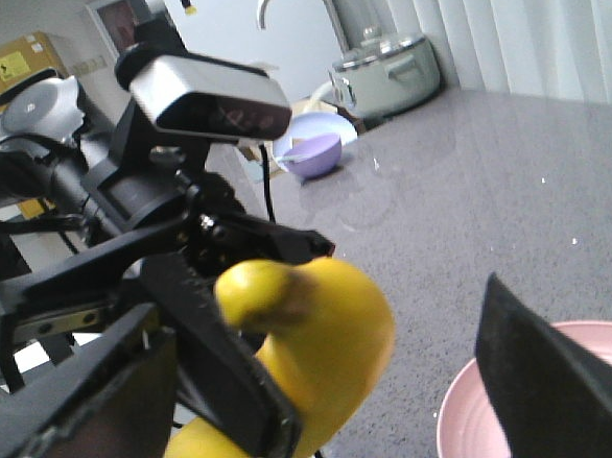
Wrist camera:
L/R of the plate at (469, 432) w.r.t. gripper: right
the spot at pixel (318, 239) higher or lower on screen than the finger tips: higher
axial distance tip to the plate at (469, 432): 19.9 cm
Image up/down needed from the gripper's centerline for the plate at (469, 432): down
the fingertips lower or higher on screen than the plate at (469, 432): higher
